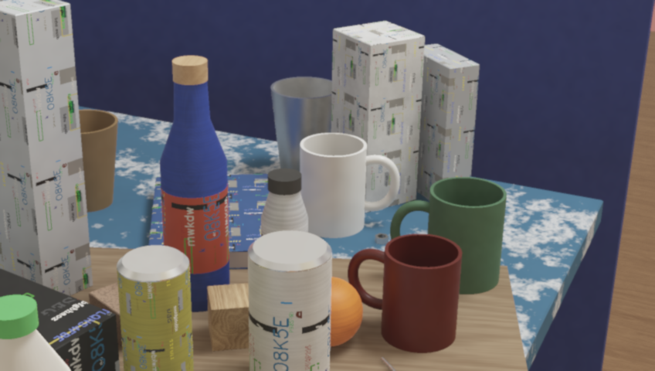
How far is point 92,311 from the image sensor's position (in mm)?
824

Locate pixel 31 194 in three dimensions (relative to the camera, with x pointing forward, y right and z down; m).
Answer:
(0.929, -0.261, 0.008)

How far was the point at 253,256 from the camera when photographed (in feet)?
2.668

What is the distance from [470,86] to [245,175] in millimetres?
277

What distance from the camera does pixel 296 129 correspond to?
1.213 metres

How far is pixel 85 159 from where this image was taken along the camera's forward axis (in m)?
1.131

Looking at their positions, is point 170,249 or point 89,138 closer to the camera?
point 170,249

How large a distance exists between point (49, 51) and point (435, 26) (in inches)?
23.54

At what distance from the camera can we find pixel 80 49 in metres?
1.601

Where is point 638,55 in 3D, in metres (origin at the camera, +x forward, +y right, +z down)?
(1.262, 0.373, -0.156)

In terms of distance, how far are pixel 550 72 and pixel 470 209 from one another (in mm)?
405

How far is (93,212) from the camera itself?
1.165 meters

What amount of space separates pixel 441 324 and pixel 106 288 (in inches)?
11.73

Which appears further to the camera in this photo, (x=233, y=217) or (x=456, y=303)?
(x=233, y=217)

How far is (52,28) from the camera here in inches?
35.21

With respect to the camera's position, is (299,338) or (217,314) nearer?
(299,338)

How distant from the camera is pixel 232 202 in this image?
1.146 metres
